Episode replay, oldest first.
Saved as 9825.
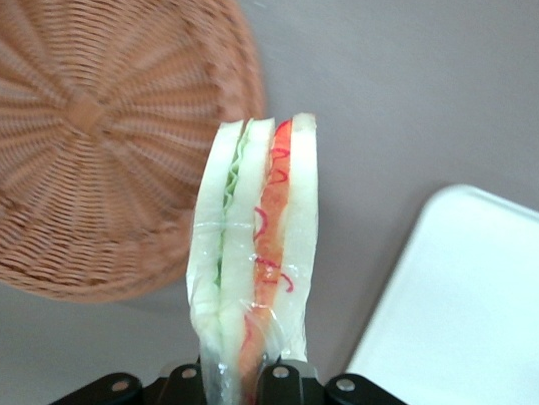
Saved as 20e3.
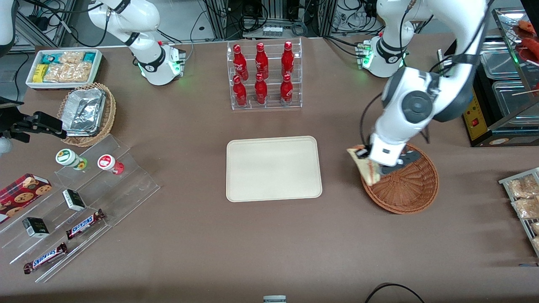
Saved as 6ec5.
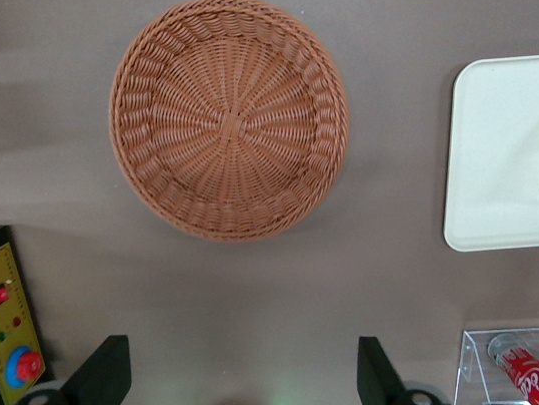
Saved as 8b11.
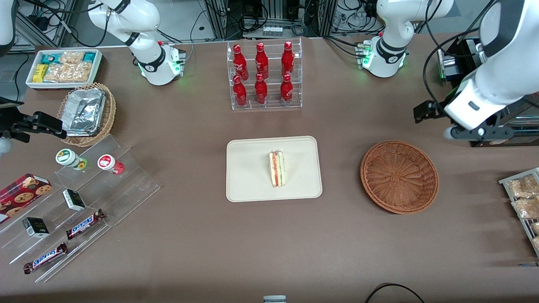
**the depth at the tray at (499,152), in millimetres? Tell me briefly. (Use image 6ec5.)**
Estimated at 532 mm.

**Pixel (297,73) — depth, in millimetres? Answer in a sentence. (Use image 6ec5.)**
I'd say 493 mm.

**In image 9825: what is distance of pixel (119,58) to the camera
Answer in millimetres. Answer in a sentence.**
It's 312 mm away.

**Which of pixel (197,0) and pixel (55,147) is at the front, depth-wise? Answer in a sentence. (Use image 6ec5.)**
Pretty sure it's pixel (197,0).

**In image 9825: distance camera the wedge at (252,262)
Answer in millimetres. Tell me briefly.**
Depth: 147 mm.

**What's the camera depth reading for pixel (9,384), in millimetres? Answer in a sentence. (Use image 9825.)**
It's 392 mm away.

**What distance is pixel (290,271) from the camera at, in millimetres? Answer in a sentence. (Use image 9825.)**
I'd say 148 mm.

